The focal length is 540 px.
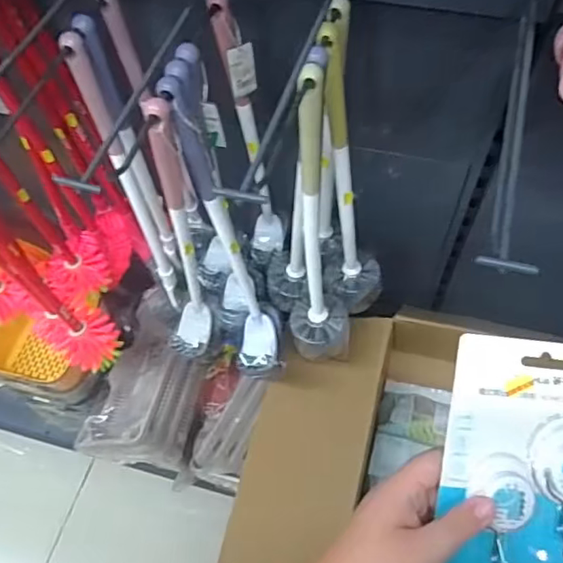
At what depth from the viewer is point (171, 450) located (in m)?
1.06

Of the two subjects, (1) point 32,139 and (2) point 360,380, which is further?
(2) point 360,380

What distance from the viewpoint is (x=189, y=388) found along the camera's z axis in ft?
3.68

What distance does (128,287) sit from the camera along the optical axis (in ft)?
4.25

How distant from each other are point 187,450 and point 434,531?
2.843 feet

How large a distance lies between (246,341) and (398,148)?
0.40m

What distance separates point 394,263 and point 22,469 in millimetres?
1473

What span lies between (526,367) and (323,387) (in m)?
0.55

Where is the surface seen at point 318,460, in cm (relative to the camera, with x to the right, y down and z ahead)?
(6.1, 28.9, 88.2)

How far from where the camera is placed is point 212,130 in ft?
2.01

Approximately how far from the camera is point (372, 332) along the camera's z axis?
911 mm

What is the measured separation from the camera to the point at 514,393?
37.5 cm

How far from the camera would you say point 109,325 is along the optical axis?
0.85m

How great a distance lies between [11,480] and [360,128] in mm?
1600

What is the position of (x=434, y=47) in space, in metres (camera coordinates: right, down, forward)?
(0.188, -0.287, 0.648)

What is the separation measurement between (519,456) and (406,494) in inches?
3.51

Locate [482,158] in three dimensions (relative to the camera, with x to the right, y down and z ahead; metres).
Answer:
(0.280, -0.171, 0.737)

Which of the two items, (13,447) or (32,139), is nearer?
(32,139)

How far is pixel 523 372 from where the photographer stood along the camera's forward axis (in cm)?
37.5

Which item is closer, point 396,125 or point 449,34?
point 449,34

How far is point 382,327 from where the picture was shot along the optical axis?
35.65 inches

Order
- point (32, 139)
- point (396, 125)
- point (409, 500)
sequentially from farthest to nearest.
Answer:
point (396, 125) > point (32, 139) > point (409, 500)

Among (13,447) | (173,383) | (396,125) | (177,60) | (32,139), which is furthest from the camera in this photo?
(13,447)
